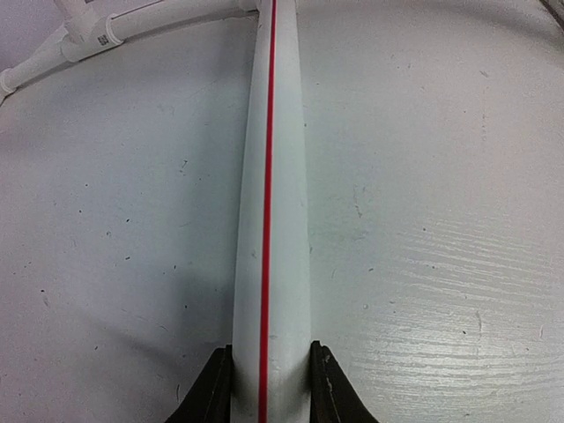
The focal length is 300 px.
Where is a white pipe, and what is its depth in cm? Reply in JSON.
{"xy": [288, 337], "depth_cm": 8.9}
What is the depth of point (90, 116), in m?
0.192
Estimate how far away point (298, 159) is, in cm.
12.8
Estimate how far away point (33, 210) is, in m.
0.158
